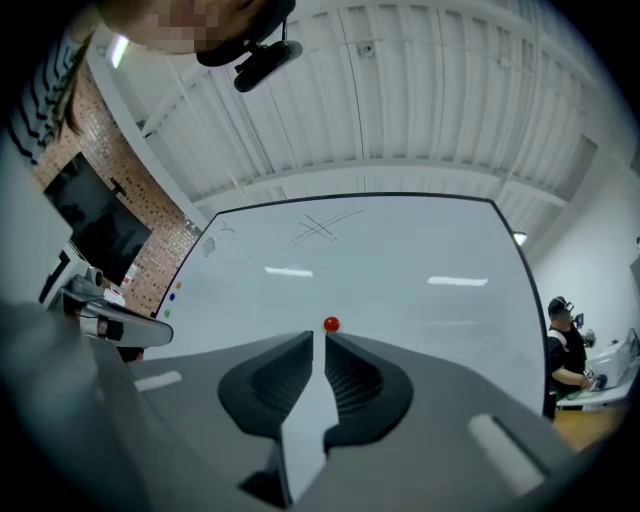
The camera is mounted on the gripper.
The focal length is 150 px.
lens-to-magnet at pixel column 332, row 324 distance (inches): 10.7
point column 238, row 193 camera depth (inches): 72.3
